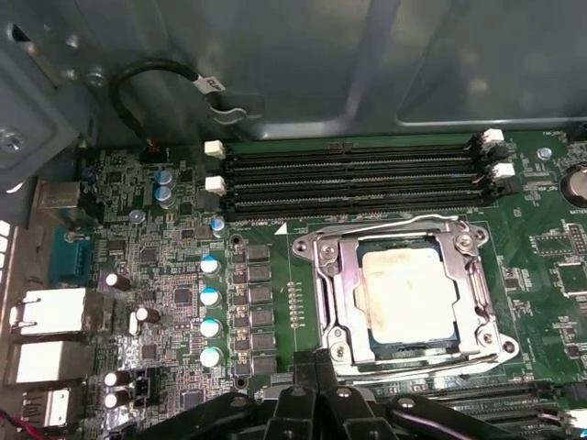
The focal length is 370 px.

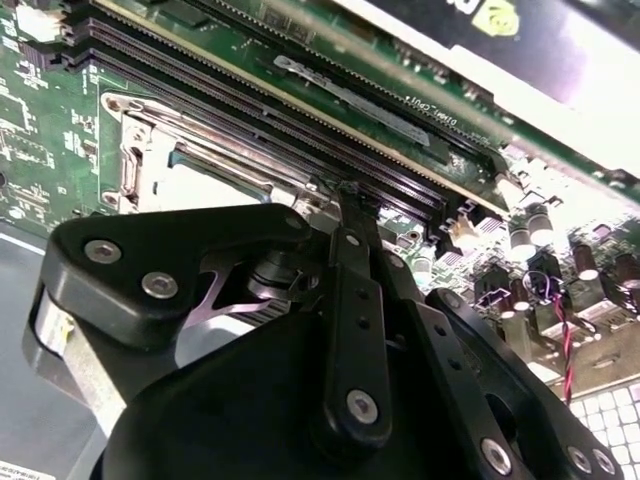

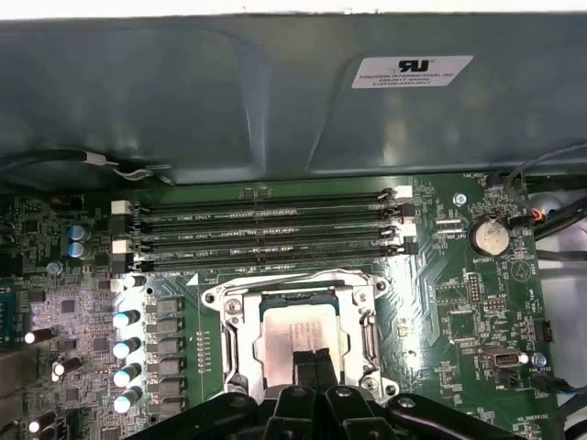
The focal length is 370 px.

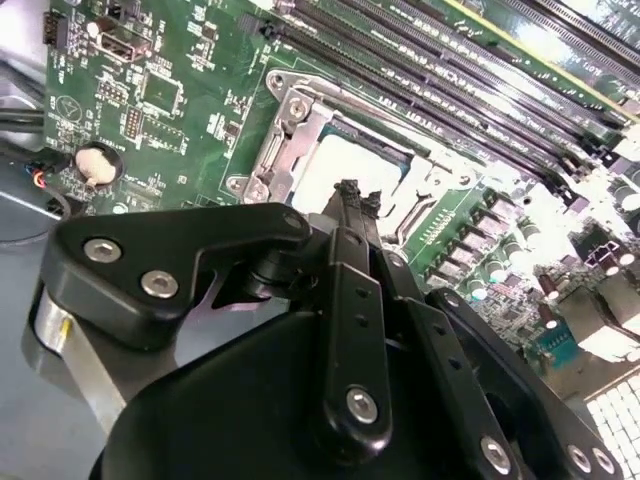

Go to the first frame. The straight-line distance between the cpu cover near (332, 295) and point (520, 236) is 108 millimetres.
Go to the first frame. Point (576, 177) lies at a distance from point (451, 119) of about 75 millimetres.
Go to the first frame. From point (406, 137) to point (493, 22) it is 74 millimetres.
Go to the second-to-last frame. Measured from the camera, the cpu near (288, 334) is 189 millimetres away.
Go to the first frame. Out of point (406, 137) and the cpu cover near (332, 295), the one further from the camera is point (406, 137).
